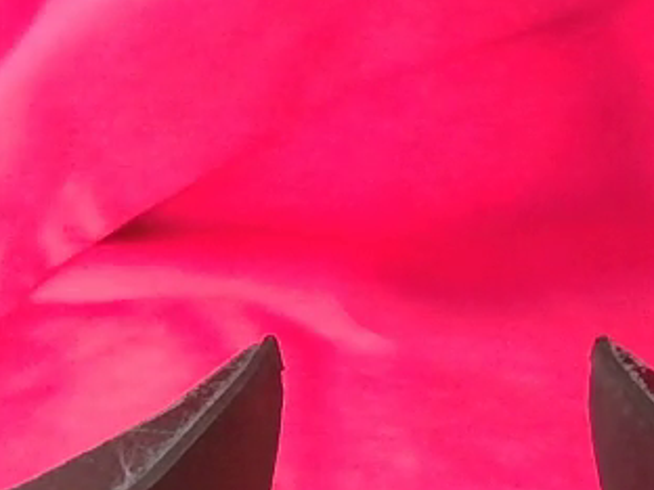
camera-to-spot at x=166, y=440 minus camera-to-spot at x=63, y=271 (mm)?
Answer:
Approximately -112 millimeters.
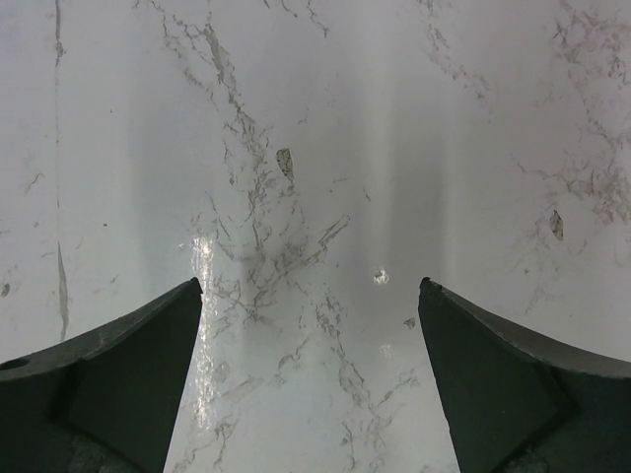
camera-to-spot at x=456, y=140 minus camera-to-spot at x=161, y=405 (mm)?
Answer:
Approximately 64 millimeters.
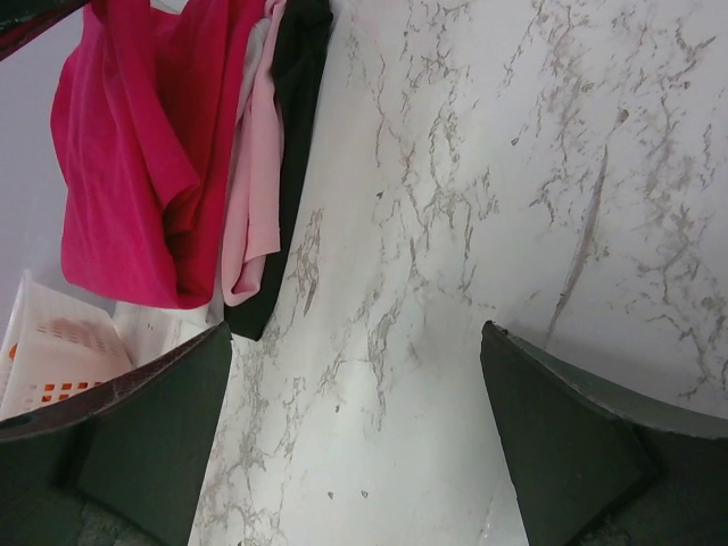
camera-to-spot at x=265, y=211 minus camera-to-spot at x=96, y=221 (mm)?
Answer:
Approximately -41 millimeters.
